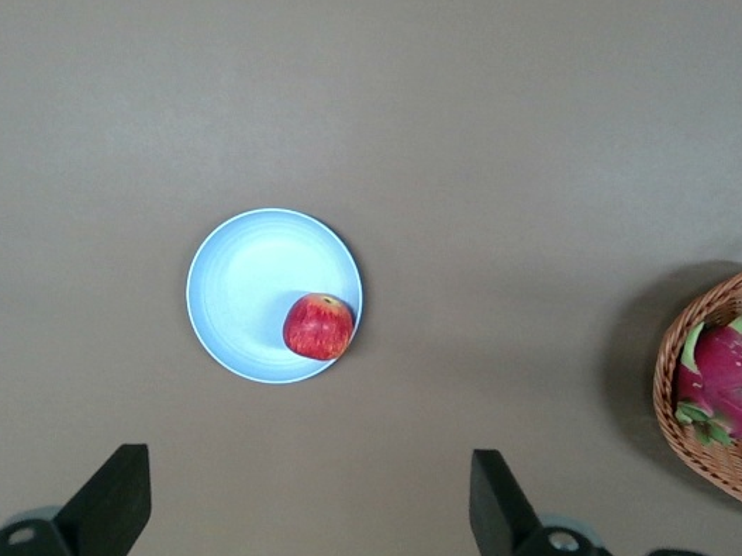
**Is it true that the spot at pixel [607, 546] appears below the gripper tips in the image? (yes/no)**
Yes.

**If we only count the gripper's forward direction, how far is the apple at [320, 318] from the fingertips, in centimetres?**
40.6 centimetres more.

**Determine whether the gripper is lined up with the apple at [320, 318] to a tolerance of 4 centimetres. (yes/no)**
Yes.

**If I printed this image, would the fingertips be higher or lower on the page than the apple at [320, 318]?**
In the image, the fingertips appear lower than the apple at [320, 318].

